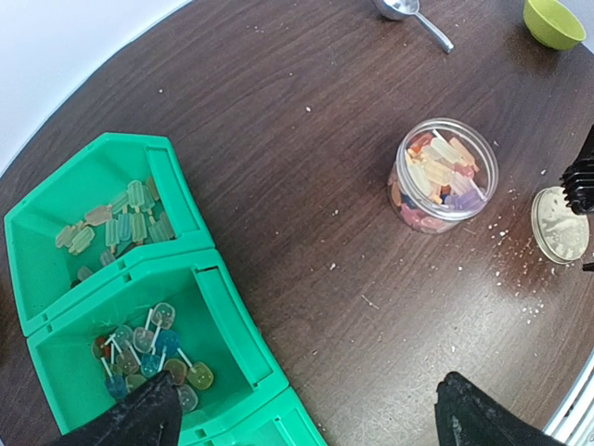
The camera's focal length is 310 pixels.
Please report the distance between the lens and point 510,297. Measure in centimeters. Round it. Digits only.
25
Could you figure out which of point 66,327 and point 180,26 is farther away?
point 180,26
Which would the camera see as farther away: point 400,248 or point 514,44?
point 514,44
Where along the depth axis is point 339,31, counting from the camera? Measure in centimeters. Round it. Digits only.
33
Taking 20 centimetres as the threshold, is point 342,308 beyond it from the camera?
yes
